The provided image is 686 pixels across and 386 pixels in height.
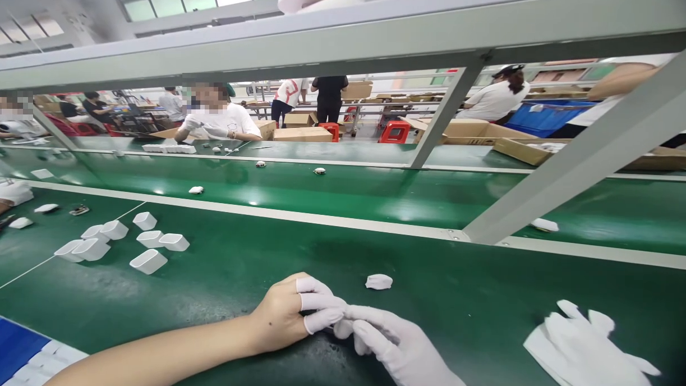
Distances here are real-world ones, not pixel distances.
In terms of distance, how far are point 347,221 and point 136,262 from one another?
1.484 feet

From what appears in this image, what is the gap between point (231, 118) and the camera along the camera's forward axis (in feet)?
3.209

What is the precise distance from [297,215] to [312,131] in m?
1.345

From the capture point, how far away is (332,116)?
2.920 meters

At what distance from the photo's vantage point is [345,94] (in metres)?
2.802

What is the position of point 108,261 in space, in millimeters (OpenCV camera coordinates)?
(-473, 193, 239)

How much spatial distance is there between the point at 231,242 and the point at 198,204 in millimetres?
229

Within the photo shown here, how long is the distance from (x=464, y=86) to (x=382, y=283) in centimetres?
70.7

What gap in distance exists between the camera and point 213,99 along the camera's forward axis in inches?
31.30

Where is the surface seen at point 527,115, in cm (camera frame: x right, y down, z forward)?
(221.2, -131.0, 312.2)

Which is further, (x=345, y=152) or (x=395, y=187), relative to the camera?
(x=345, y=152)

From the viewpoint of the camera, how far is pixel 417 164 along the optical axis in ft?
2.739

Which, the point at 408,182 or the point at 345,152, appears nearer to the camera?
the point at 408,182

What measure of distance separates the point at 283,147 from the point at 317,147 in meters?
0.194

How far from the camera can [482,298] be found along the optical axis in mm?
370

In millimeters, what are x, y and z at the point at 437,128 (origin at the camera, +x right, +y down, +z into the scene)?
(287, -278, 706)

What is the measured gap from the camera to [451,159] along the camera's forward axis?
99.1 cm

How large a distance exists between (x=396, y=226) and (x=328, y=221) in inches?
6.41

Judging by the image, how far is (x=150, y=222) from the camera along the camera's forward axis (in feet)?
1.059

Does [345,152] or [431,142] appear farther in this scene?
[345,152]

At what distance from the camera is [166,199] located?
428 millimetres
